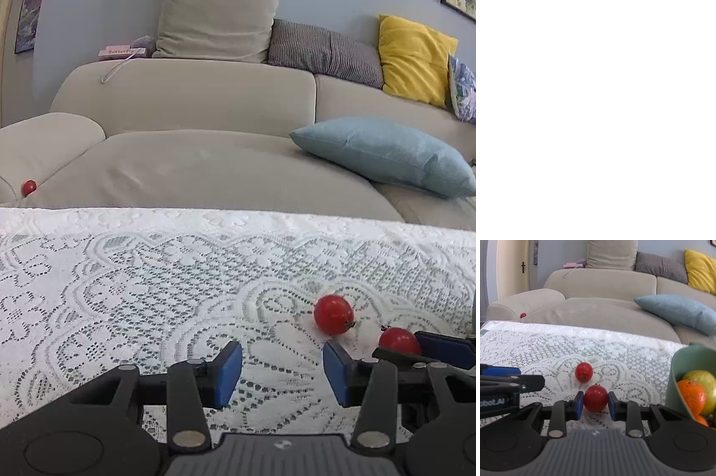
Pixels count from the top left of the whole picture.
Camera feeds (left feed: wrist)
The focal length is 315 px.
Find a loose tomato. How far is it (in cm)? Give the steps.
Location: (334, 314)
Edges: (320, 298), (346, 332)
Size in pixels = sqrt((346 - 320)^2 + (332 - 298)^2) = 43 px
Real size ≈ 3.3 cm
Depth = focal length * real size / size in pixels = 315 * 3.3 / 43 = 24.2 cm
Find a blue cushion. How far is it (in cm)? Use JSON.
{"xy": [386, 154], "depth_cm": 62.8}
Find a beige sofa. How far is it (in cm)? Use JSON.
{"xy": [197, 169], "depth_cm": 52.6}
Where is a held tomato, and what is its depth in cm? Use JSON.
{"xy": [400, 340], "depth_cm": 19.7}
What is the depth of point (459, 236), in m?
0.485
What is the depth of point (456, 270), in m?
0.373
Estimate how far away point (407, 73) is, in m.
1.059
